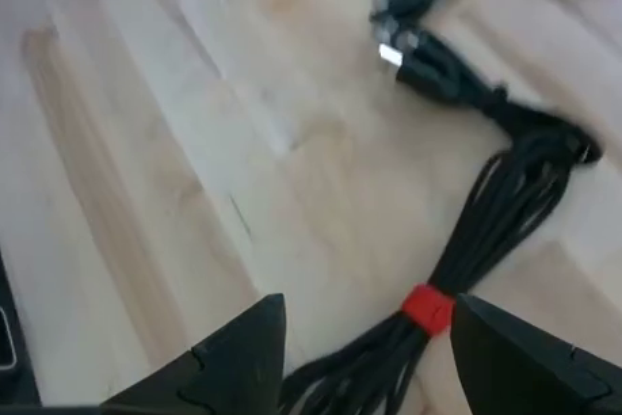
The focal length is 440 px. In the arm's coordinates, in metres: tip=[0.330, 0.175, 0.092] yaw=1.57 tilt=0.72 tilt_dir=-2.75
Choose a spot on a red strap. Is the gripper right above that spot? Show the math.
Red strap: pixel (428, 305)
Where the gripper would land: (424, 344)
Gap right in the image ≈ 0.003 m
Gap up in the image ≈ 0.015 m
Image right, in the arm's axes = (cos(yaw), sin(yaw)) = (cos(1.57), sin(1.57)) = (0.001, 1.000)
Image up, in the arm's axes = (-sin(yaw), cos(yaw)) = (-1.000, 0.001)
Move = gap right · image right + gap up · image up = 0.003 · (0.001, 1.000) + 0.015 · (-1.000, 0.001) = (-0.015, 0.003) m
Target = tip + move = (0.330, 0.175) + (-0.015, 0.003) = (0.315, 0.178) m
Distance to move = √((-0.015)² + 0.003²) = 0.015 m
Lined up (within 0.02 m)? 0.015 < 0.02, so yes
